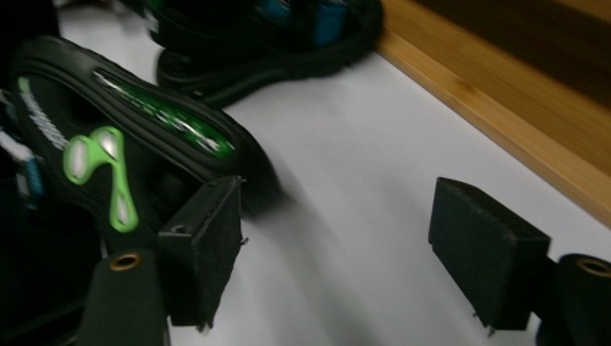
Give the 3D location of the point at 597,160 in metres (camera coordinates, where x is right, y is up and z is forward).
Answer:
(0.172, 0.007, 0.183)

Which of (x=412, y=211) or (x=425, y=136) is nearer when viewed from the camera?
(x=412, y=211)

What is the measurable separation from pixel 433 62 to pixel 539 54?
0.276 feet

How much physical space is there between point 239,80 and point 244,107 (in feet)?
0.070

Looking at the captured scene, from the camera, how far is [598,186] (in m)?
0.169

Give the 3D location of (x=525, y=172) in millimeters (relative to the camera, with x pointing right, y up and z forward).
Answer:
(133, 0, 188)

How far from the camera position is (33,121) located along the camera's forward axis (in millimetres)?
153

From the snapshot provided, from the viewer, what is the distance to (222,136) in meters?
0.144

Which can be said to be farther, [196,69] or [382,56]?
[382,56]

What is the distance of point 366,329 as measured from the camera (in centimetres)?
15.0

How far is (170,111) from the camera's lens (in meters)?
0.146

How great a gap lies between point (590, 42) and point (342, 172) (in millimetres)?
226

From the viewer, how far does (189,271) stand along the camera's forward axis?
6.5cm

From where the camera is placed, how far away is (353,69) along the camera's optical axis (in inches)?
10.22

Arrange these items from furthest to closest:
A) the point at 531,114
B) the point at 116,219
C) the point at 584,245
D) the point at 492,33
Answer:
the point at 492,33 → the point at 531,114 → the point at 584,245 → the point at 116,219

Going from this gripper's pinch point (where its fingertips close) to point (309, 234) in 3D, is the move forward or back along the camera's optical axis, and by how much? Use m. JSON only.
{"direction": "forward", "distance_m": 0.068}

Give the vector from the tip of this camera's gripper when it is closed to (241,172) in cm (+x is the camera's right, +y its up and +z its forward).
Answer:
(-3.8, 0.7, 3.0)

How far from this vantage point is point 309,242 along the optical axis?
7.00 inches

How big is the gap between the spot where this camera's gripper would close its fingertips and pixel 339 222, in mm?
75

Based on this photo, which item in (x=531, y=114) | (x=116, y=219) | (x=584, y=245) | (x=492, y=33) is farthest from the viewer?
(x=492, y=33)

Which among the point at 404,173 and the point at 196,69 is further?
the point at 196,69

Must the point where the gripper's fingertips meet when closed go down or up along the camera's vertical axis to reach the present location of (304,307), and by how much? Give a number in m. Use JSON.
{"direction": "down", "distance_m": 0.062}

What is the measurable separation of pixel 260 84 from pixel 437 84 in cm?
13.4

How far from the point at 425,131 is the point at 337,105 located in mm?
66

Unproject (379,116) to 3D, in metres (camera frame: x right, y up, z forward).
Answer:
(0.054, 0.041, 0.227)

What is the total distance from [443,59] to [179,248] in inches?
9.96

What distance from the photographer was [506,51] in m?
0.247
